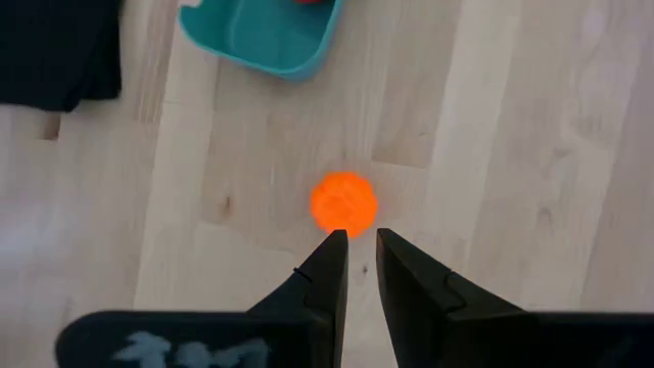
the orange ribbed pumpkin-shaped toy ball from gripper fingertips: 154 millimeters
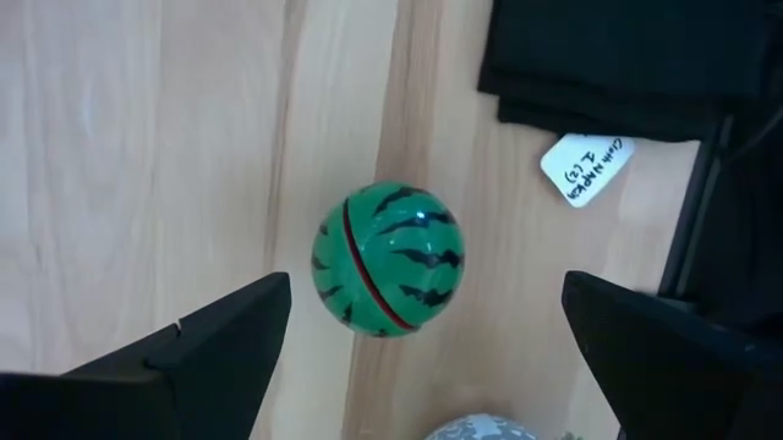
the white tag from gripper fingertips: 139 millimeters
